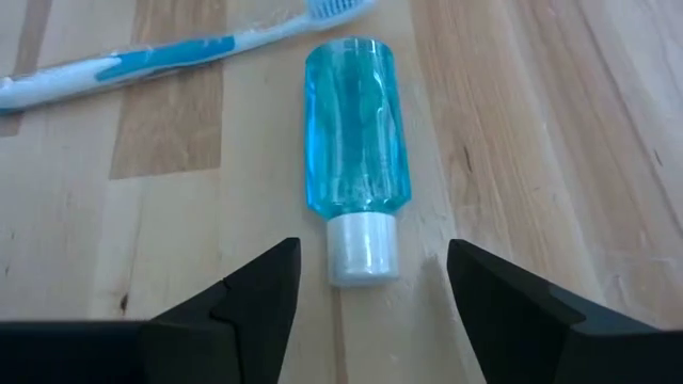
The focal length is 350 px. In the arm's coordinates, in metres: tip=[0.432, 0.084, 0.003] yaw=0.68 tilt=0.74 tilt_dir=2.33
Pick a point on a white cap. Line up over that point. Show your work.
White cap: at (363, 249)
Spot straight below the gripper: (375, 252)
Offset right in the image ~ -0.003 m
Offset up in the image ~ -0.001 m
Image right, in the arm's axes = (cos(yaw), sin(yaw)) = (cos(0.68), sin(0.68)) = (0.778, 0.629)
Image up, in the arm's axes = (-sin(yaw), cos(yaw)) = (-0.629, 0.778)
Move = offset right * image right + offset up * image up = -0.003 * (0.778, 0.629) + (-0.001) * (-0.629, 0.778) = (-0.002, -0.003) m
New position = tip + move = (0.432, 0.084) + (-0.002, -0.003) = (0.430, 0.081) m
Length of the move = sqrt((-0.002)**2 + (-0.003)**2) = 0.004 m
Already lined up (within 0.02 m)? 0.004 < 0.02, so yes
